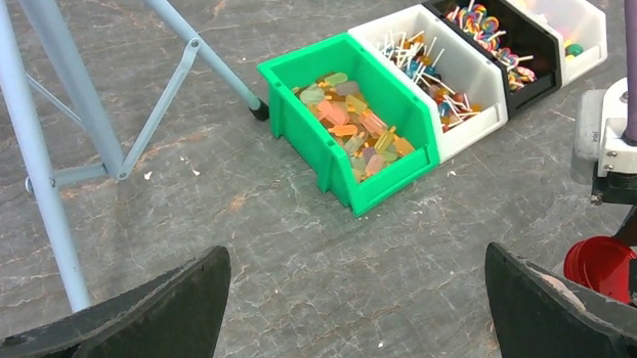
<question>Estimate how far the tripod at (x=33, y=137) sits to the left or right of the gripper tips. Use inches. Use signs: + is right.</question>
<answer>-7.5</answer>
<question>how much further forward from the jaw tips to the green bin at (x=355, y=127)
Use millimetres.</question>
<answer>308</answer>
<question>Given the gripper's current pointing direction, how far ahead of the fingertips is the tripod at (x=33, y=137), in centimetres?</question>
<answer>11.4</answer>
